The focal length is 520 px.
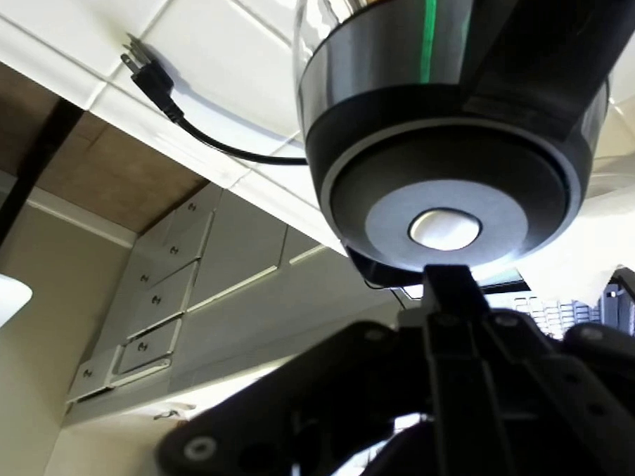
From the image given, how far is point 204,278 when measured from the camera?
163.6 centimetres

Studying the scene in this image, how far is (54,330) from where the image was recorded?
87.80 inches

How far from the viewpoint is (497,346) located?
114 millimetres

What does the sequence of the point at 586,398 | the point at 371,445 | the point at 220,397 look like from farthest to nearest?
the point at 220,397 → the point at 371,445 → the point at 586,398

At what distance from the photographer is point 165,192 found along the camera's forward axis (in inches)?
89.22

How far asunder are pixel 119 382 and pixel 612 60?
1.867m

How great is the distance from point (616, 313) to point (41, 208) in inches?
93.96

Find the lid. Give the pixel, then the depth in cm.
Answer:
(449, 188), 18.0 cm

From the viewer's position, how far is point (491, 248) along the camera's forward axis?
0.209 m

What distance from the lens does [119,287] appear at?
2410 mm

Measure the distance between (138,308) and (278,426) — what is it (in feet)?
6.801

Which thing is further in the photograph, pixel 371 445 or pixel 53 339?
pixel 53 339

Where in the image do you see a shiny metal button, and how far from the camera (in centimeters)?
(444, 230), 20.2 centimeters

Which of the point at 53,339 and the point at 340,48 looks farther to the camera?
the point at 53,339

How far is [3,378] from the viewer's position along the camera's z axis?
6.760 feet

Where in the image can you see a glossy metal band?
(383,55)

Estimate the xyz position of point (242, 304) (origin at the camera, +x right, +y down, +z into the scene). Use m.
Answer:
(-0.195, 0.173, 1.362)

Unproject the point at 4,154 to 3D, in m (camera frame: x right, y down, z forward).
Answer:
(-1.262, -0.338, 2.180)

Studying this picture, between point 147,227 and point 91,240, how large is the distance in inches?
9.77

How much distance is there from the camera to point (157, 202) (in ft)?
7.711
